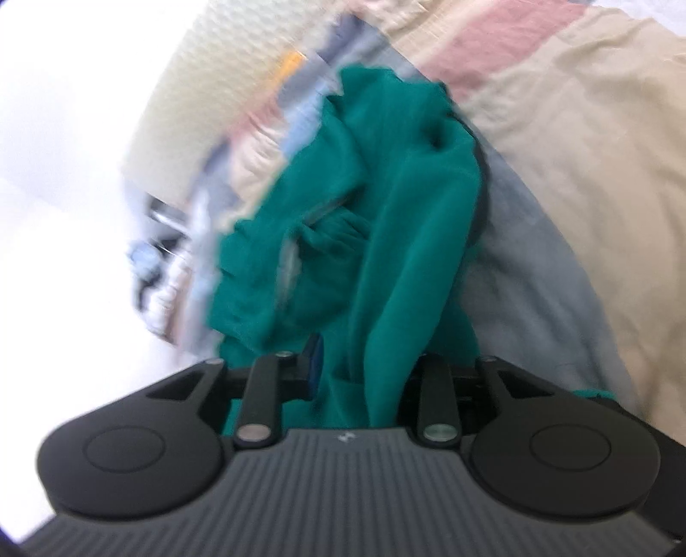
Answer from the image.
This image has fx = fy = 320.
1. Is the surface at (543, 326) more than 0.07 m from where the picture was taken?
yes
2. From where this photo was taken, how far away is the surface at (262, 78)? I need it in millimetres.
The surface at (262, 78) sits about 928 mm away.
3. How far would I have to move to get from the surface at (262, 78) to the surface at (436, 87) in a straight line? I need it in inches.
It comes to 36.1 in.
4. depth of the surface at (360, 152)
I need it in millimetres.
It's 351 mm away.
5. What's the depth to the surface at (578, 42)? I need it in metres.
It's roughly 0.197 m from the lens.
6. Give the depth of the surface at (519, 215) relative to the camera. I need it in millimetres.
Looks like 211 mm.
